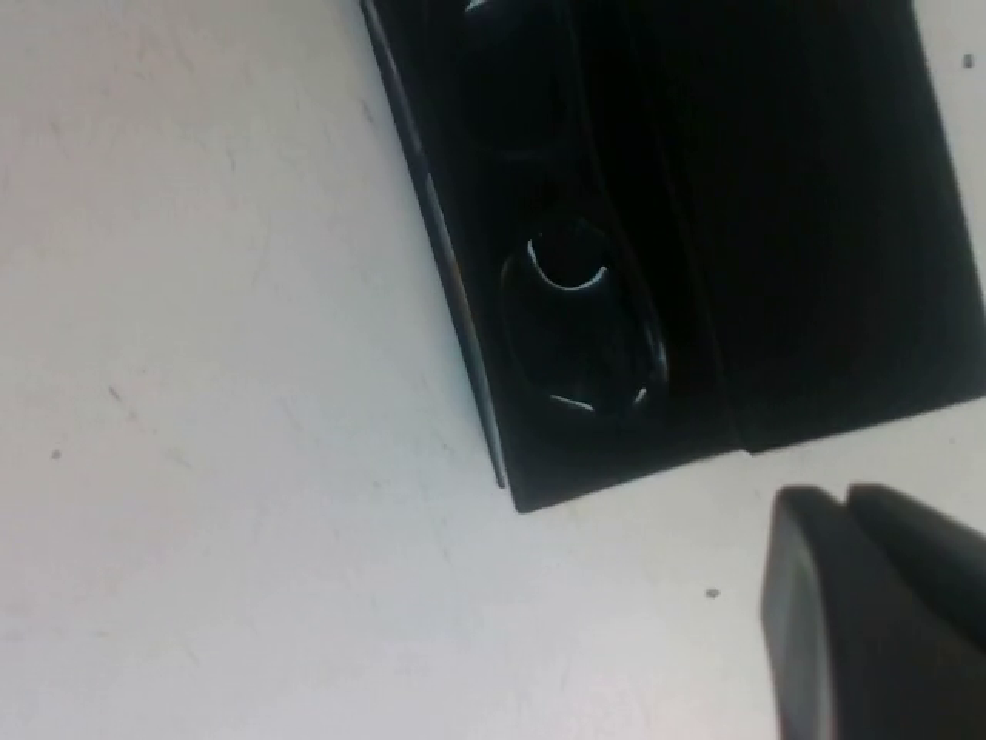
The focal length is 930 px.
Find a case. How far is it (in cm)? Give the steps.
Pixel: (800, 230)
Edge pixels: (434, 258), (943, 131)
Size in the image = √((943 - 434)² + (258 - 131)²) = 525 px
True size ≈ 13.5 cm
Distance = focal length · true size / size in the image = 930 · 13.5 / 525 = 23.9 cm
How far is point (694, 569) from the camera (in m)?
0.29
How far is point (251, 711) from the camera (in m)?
0.28
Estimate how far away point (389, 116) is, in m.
0.27
